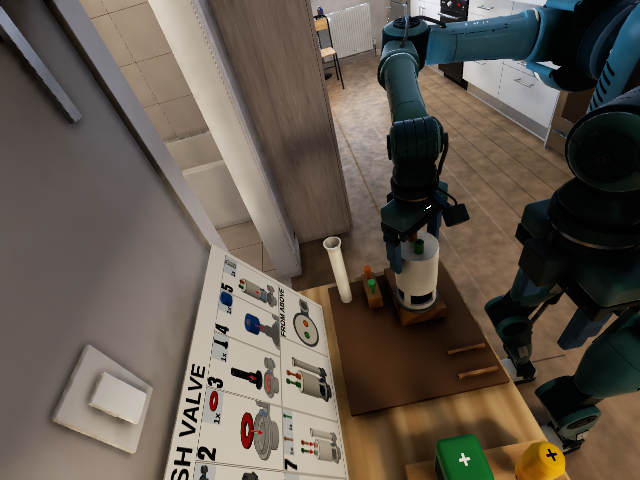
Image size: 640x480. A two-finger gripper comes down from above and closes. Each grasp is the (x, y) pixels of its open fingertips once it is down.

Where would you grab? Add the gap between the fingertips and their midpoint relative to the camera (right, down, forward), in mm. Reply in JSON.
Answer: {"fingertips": [[463, 335], [475, 362]], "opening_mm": 54, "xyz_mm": [280, 204, 583]}

